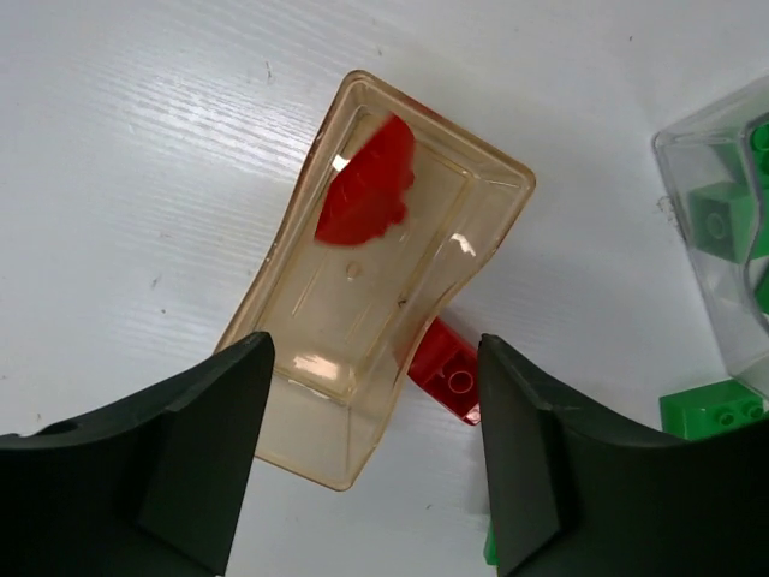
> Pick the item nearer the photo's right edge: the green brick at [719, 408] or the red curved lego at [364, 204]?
The green brick.
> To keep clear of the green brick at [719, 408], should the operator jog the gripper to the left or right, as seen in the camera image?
Left.
